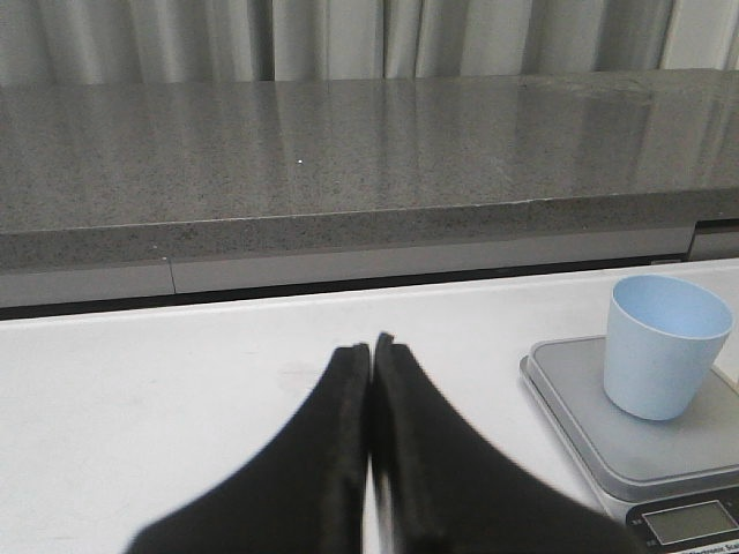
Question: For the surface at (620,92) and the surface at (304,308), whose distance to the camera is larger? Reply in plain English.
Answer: The surface at (620,92) is more distant.

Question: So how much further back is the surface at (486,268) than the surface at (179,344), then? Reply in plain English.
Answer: My estimate is 10.7 centimeters.

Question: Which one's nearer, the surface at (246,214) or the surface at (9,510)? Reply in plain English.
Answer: The nearer one is the surface at (9,510).

